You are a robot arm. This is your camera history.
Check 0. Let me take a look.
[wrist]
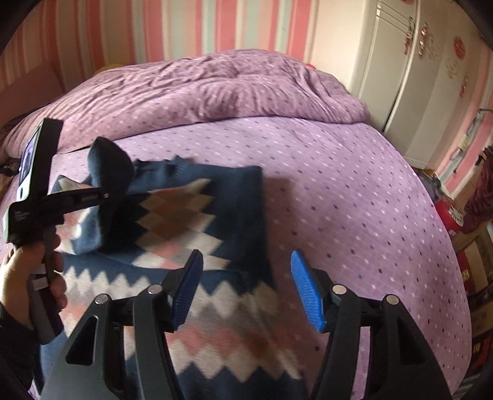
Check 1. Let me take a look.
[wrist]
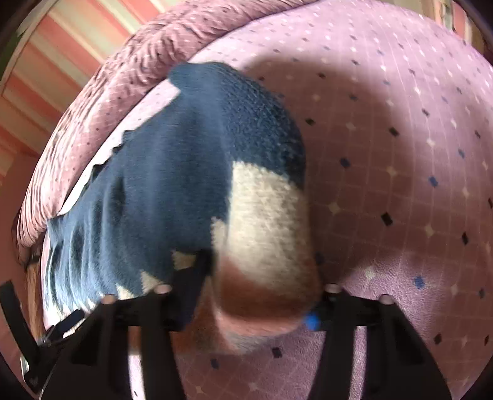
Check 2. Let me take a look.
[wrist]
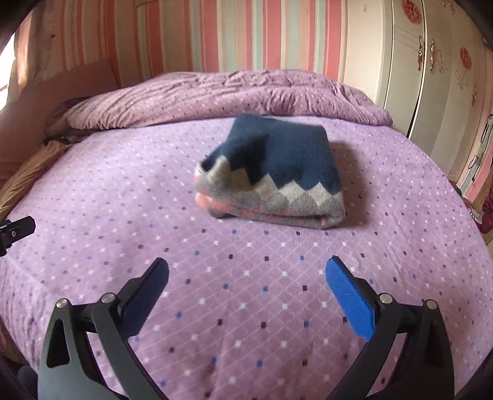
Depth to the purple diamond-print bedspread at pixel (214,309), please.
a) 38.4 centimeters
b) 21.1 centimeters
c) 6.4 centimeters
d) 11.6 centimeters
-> b)
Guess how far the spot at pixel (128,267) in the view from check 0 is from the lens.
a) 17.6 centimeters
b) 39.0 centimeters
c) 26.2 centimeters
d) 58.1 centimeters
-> c)
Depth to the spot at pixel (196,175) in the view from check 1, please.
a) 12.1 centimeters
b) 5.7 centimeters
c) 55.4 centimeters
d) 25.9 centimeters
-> a)
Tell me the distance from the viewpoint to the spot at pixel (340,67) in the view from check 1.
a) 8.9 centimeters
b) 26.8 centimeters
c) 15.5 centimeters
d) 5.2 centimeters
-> c)
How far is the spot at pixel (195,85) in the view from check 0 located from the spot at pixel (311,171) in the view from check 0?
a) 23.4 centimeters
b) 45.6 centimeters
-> b)
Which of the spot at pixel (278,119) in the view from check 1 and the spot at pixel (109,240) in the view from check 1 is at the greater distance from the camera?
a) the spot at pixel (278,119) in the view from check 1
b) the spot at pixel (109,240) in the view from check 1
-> b)
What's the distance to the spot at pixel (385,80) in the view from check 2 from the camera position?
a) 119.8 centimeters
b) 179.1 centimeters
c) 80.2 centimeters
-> c)
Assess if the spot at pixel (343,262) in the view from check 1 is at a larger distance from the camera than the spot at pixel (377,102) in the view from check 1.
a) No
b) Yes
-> a)
